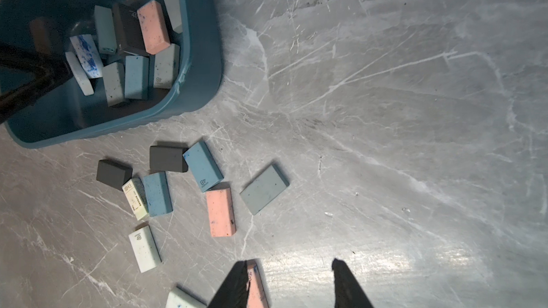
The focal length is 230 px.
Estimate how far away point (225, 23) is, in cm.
23.8
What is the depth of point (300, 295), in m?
0.22
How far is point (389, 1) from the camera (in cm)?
19.3
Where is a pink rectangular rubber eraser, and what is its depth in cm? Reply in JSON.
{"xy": [150, 13], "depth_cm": 23.4}
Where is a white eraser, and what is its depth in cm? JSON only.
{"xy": [141, 239], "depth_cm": 26.4}
